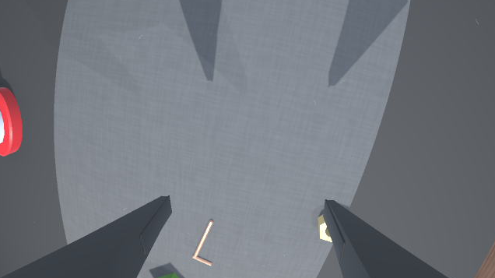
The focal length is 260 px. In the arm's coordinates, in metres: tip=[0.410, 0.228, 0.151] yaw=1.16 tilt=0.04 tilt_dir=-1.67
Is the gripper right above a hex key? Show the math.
Hex key: at (201, 243)
Where the gripper would land: (258, 153)
Error right in the image: about -0.057 m
Error up in the image: about -0.097 m
Image right, in the arm's axes = (cos(yaw), sin(yaw)) = (cos(1.16), sin(1.16)) = (0.399, 0.917)
Image up, in the arm's axes = (-sin(yaw), cos(yaw)) = (-0.917, 0.399)
Move = error right * image right + error up * image up = -0.057 * (0.399, 0.917) + (-0.097) * (-0.917, 0.399) = (0.066, -0.091) m
Target = tip + move = (0.410, 0.228) + (0.066, -0.091) = (0.476, 0.137) m
Length of the move = sqrt(0.066^2 + (-0.091)^2) = 0.112 m
Lined up (within 0.02 m)? 0.112 >= 0.02, so no
